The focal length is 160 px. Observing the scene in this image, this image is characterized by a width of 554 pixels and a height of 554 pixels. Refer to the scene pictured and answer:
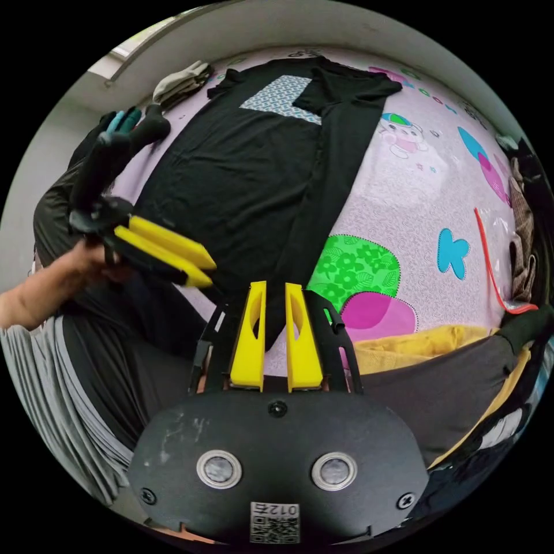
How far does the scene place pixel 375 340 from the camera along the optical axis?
18.2 centimetres

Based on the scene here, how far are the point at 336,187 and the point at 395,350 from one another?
0.227m

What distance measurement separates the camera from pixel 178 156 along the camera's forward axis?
261mm

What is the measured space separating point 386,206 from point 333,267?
0.116 meters

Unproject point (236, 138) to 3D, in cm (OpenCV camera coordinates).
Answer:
(-7.3, -26.4, 22.4)

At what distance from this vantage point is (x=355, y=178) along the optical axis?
0.184 m

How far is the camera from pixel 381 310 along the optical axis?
0.182 m

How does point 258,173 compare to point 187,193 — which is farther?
point 187,193

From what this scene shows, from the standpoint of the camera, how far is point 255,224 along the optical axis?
0.220 metres

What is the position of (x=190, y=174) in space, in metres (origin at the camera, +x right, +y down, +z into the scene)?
(-0.169, -0.211, 0.250)

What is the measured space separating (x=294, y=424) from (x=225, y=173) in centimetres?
31.1

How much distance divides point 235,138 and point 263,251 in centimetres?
23.3

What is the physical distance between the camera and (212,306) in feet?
0.810

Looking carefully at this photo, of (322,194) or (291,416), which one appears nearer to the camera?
(291,416)

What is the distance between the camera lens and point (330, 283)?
7.84 inches

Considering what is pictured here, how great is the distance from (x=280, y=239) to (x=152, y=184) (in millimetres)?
364

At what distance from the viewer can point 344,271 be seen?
195 millimetres

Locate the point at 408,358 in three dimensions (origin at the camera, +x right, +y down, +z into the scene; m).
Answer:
(0.146, 0.084, 0.130)

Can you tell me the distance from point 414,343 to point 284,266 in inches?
8.07

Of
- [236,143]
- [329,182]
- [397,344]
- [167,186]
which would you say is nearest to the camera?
[397,344]

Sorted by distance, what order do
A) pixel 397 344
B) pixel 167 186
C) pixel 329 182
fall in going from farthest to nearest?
1. pixel 167 186
2. pixel 329 182
3. pixel 397 344

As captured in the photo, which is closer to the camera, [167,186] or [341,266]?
[341,266]

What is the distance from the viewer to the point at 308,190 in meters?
0.198
